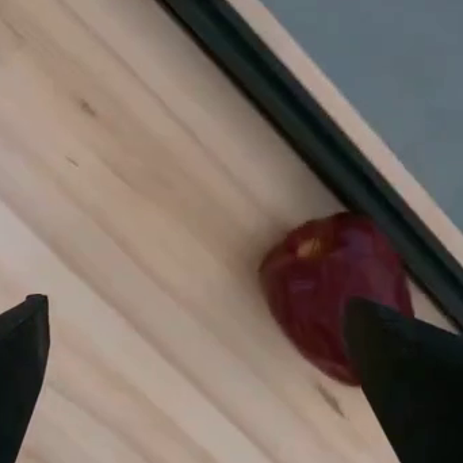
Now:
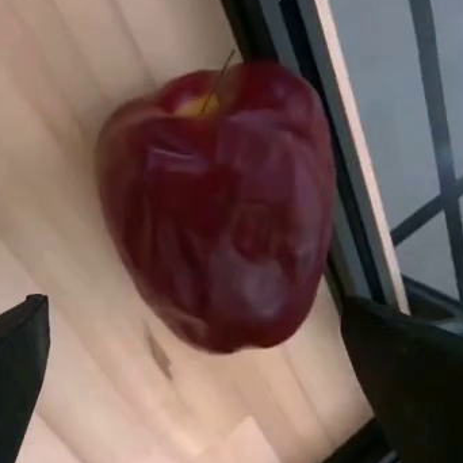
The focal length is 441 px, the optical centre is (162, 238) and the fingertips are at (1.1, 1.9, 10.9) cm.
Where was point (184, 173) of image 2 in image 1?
[308, 289]
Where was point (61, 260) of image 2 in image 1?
[251, 341]
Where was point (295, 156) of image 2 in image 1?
[368, 271]
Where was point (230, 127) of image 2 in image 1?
[330, 261]
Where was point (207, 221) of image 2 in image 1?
[326, 311]
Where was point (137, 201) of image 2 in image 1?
[288, 307]
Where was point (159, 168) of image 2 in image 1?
[294, 289]
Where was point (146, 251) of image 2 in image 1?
[299, 332]
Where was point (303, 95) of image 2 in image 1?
[369, 232]
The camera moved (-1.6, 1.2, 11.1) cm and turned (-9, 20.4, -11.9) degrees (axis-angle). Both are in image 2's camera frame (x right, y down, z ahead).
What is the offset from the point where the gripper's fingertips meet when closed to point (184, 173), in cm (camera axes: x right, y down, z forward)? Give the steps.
In image 1: (308, 289)
Lens distortion: small
Without the rotation = (308, 289) rotated by (9, -20.4, 11.9) degrees = (140, 230)
Parallax in y = 230 - 173 = 57 px
Pixels from centre = 230 - 238 = -8 px
Depth = (focal length * move down - pixels from centre * move ahead) / parallax = (441 * 1.2 - (-8) * 11.1) / 57 = (529.2 - (-88.8)) / 57 = 618 / 57 = 10.8 cm
Right of the camera = (x - centre x) * depth / focal length = (184 - 162) * 10.8 / 441 = 0.5 cm
Down from the camera = (y - centre y) * depth / focal length = (173 - 238) * 10.8 / 441 = -1.6 cm
From the fingertips = (right, down, depth) - fingertips = (0.5, -1.6, 10.8) - (1.1, 1.9, 10.9) = (-0.6, -3.5, -0.1) cm
Between the fingers? no
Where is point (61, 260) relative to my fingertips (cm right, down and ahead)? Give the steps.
In image 1: (251, 341)
Lens distortion: small
Without the rotation = (251, 341) rotated by (9, -20.4, 11.9) degrees = (77, 269)
Parallax in x = 77 - 61 = 16 px
Pixels from centre = 77 - 162 = -85 px
Depth = (focal length * move right - pixels from centre * move ahead) / parallax = (441 * (-1.6) - (-85) * 11.1) / 16 = (-705.6 - (-943.5)) / 16 = 237.9 / 16 = 14.9 cm
Right of the camera = (x - centre x) * depth / focal length = (61 - 162) * 14.9 / 441 = -3.4 cm
Down from the camera = (y - centre y) * depth / focal length = (260 - 238) * 14.9 / 441 = 0.7 cm
From the fingertips = (right, down, depth) - fingertips = (-3.4, 0.7, 14.9) - (1.1, 1.9, 10.9) = (-4.5, -1.2, 4.0) cm
Between the fingers? no
